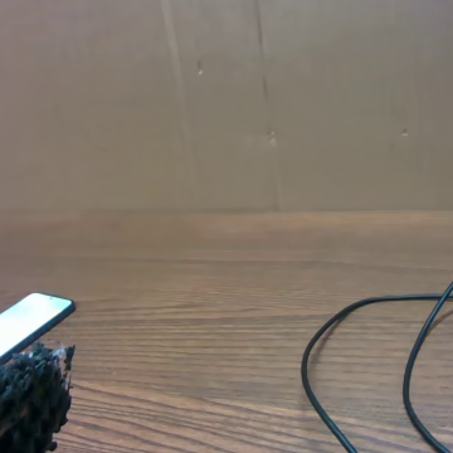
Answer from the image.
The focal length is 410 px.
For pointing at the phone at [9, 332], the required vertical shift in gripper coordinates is down.
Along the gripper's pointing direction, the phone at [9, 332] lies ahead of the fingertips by 10.4 in.
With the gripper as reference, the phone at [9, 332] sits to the left.
